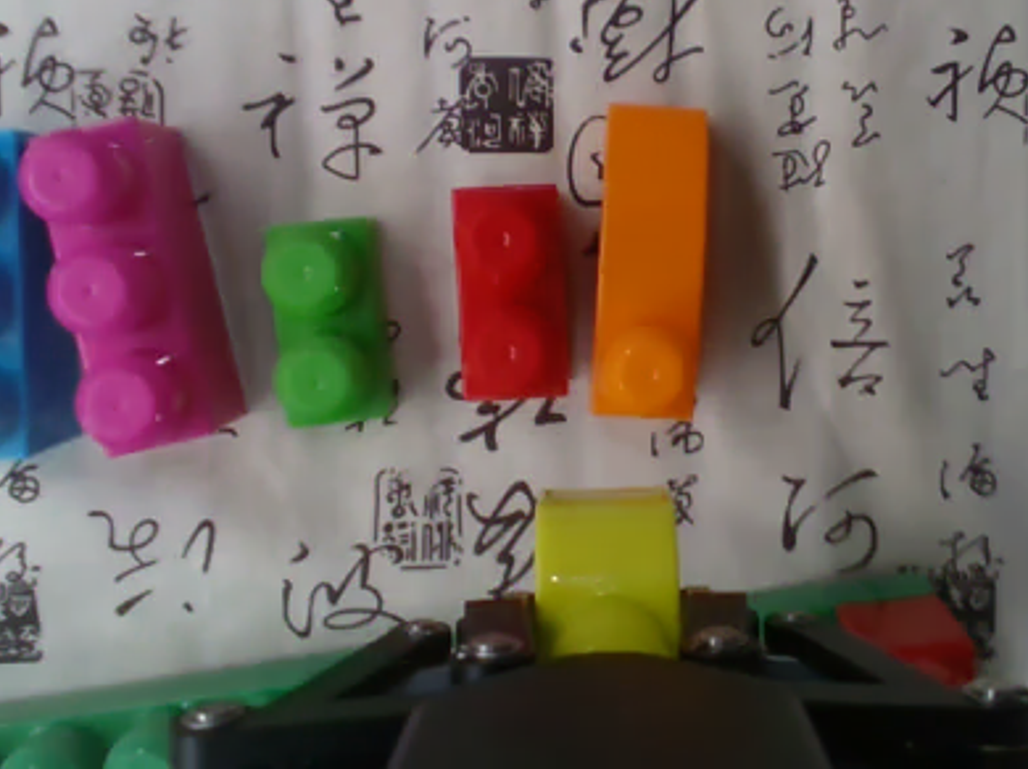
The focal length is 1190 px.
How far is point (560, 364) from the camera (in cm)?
33.6
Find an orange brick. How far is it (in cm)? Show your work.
Pixel: (652, 269)
Endpoints: (598, 259), (701, 265)
Size in the image = sqrt((701 - 598)**2 + (265 - 259)**2) = 103 px
Physical size ~ 3.0 cm
Distance from the camera = focal length * physical size / size in the image = 1190 * 3.0 / 103 = 34.7 cm
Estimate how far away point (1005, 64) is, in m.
0.384
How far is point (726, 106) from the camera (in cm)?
38.1
